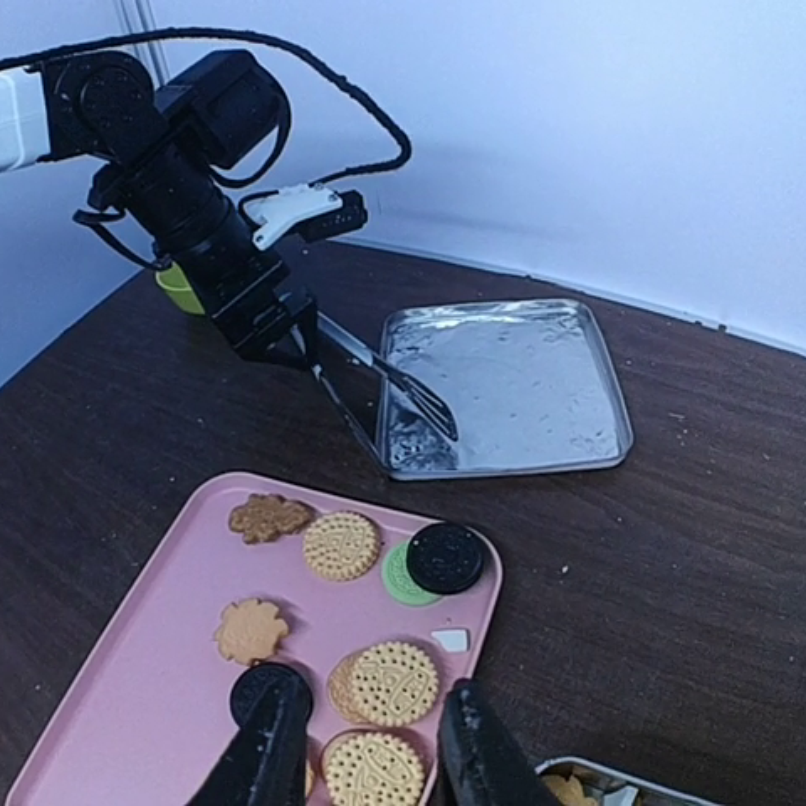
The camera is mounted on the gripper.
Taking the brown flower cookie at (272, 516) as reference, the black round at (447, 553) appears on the right side in the photo.
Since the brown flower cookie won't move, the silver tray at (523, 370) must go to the left in the image to meet it.
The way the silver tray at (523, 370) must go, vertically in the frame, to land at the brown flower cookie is down.
